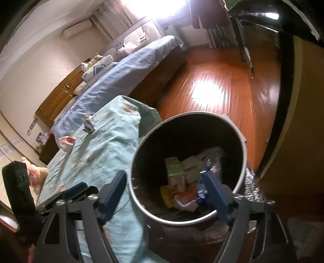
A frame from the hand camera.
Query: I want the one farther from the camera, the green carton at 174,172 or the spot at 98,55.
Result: I'd go with the spot at 98,55.
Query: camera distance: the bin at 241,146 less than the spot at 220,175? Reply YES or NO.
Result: YES
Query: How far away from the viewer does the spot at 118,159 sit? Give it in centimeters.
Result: It's 22.6 cm away.
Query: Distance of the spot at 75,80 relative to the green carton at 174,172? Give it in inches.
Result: ~116.9 in
